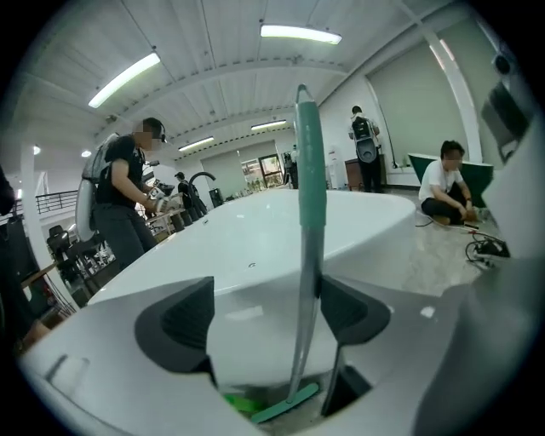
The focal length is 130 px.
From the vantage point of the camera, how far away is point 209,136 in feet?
11.56

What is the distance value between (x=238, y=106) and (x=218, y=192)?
3.05 m

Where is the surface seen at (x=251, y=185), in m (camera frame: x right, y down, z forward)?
(-0.757, -1.313, 4.868)

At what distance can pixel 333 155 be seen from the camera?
3230 millimetres

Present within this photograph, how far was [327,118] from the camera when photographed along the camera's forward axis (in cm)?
297.1

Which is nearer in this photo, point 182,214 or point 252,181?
point 182,214

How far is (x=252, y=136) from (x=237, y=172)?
59.97 inches

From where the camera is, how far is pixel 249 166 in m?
4.71

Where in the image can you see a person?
(123, 200)

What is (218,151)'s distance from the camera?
441.2 cm

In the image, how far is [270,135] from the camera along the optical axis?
448.5 cm

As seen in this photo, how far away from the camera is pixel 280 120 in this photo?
11.184ft

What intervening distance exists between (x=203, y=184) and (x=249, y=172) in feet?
6.20

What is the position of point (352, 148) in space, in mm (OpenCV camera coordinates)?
(2043, -1764, 2669)

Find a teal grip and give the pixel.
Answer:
(308, 187)

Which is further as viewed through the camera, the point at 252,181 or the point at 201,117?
the point at 252,181

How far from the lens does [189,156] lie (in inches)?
167.46

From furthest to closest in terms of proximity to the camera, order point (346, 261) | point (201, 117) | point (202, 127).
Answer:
1. point (202, 127)
2. point (201, 117)
3. point (346, 261)

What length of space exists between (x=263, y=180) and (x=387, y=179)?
12.997ft
